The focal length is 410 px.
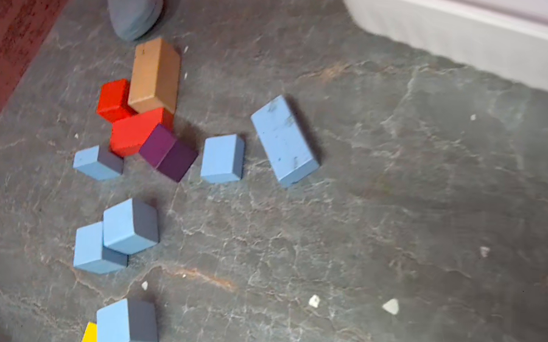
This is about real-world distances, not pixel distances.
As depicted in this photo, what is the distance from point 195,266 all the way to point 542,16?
27.8cm

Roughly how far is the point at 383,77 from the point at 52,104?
36.8 centimetres

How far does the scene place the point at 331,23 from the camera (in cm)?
34.0

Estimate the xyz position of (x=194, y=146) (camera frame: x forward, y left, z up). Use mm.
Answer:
(353, 68, 18)

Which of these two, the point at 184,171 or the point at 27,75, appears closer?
the point at 184,171

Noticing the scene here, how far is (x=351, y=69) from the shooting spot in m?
0.315

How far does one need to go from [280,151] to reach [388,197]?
3.18 inches

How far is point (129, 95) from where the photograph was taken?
36.6cm

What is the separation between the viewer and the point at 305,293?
26.3cm

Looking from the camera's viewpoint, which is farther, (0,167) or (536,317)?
(0,167)

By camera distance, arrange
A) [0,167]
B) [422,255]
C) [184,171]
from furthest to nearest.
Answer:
[0,167], [184,171], [422,255]

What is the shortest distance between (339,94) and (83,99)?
287 millimetres

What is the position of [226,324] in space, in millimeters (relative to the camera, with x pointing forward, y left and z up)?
(278, 33, -101)

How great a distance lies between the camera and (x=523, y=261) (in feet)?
0.721

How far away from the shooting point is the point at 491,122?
25.6cm

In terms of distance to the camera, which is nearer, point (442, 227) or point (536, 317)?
point (536, 317)

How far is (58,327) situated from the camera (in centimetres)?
34.1

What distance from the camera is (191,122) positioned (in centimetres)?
36.5

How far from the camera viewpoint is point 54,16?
0.609 m

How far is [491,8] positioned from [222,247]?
0.779ft

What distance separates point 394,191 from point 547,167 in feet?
0.275

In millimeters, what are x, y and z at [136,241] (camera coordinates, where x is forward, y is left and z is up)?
(316, 108, -52)

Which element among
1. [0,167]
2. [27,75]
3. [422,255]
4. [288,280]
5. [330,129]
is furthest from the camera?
[27,75]
